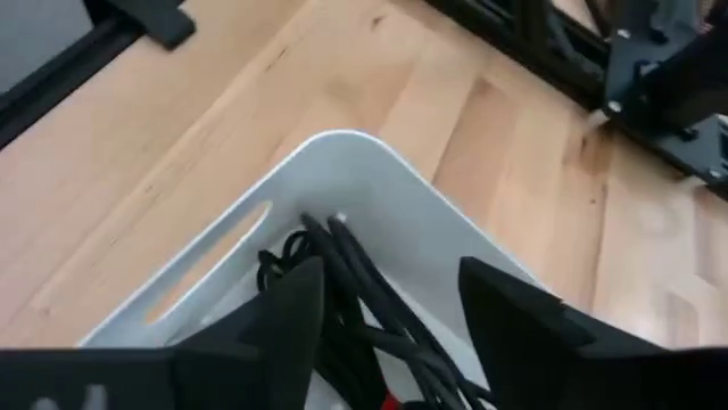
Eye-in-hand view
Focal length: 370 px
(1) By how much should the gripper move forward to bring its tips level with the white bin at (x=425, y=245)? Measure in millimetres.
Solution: 67 millimetres.
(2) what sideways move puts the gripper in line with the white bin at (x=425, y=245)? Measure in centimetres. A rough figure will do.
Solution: 2 centimetres to the right.
